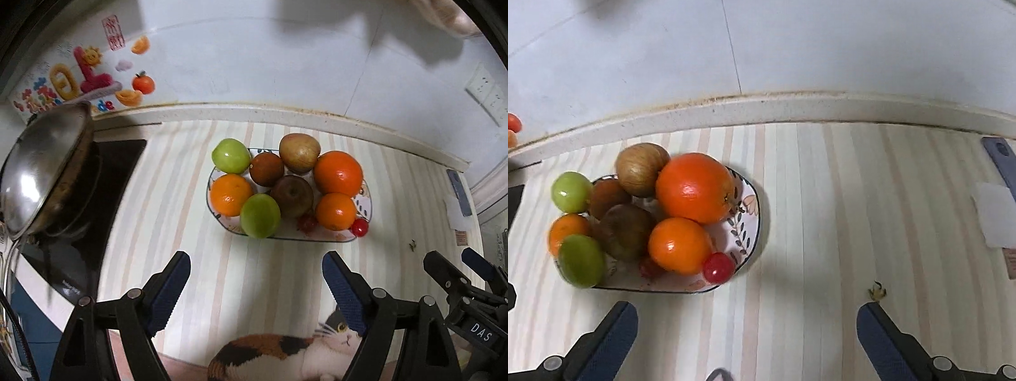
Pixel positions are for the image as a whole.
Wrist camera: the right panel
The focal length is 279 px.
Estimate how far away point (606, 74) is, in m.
0.312
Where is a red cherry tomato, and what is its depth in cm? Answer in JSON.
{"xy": [718, 267], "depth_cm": 24.3}
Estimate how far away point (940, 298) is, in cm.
23.6
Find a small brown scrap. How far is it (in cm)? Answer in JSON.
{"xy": [876, 292], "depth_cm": 25.2}
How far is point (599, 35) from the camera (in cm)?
25.4
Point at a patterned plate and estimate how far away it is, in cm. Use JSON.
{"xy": [748, 213], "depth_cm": 29.1}
